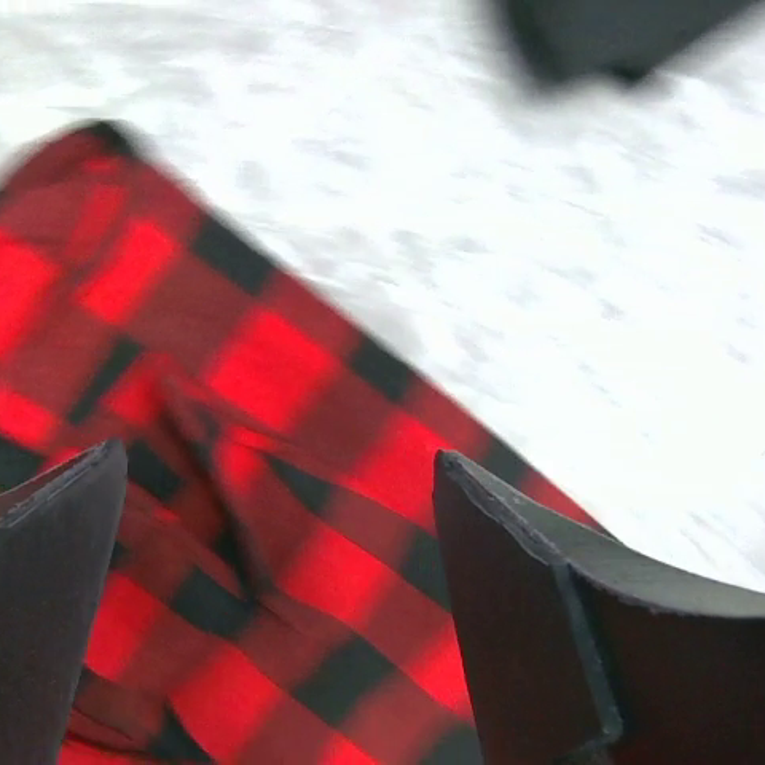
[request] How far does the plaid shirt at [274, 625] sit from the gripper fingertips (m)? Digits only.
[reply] 0.125
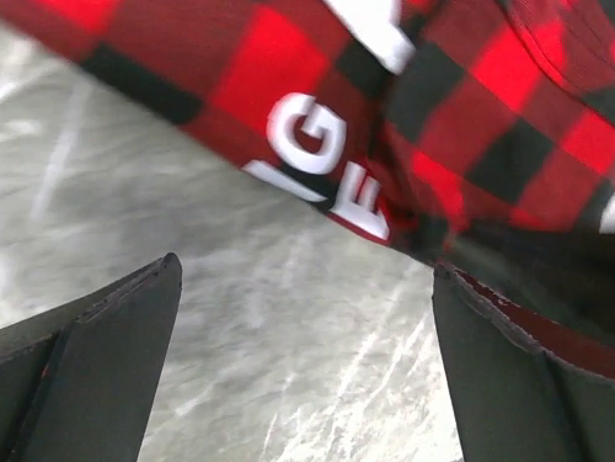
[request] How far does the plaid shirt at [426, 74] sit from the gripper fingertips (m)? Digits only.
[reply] 0.097
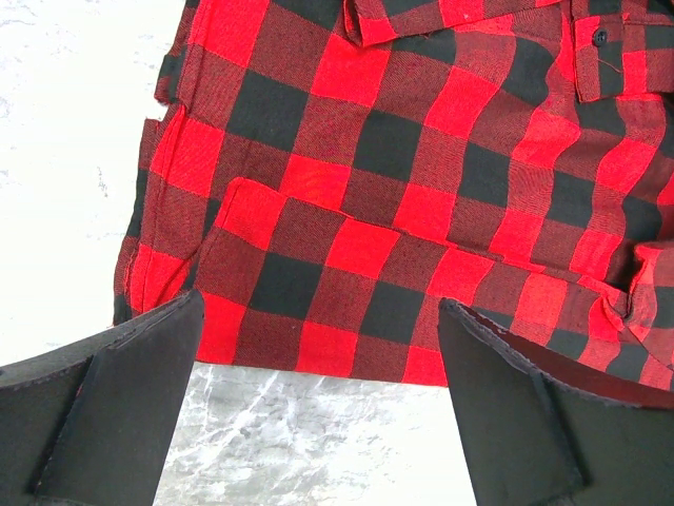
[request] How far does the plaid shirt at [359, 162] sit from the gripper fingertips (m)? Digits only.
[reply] 0.138
